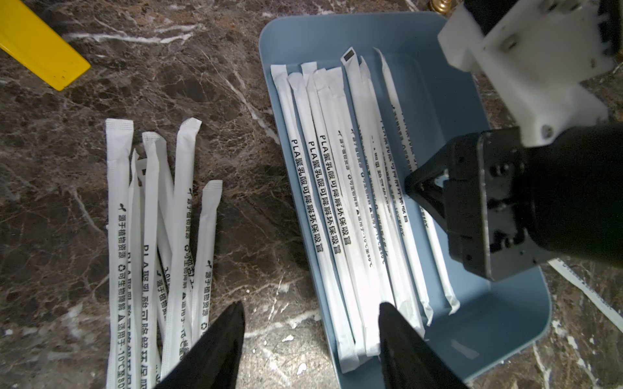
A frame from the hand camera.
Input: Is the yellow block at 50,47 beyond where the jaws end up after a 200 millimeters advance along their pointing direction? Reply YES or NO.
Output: NO
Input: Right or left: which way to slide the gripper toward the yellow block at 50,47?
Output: left
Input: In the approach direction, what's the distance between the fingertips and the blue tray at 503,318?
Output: 59 millimeters
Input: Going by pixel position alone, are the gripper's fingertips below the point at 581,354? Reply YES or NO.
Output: NO
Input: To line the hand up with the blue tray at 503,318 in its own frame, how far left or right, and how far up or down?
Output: 172 millimeters right, then 92 millimeters down
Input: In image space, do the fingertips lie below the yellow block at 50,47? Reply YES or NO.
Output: YES
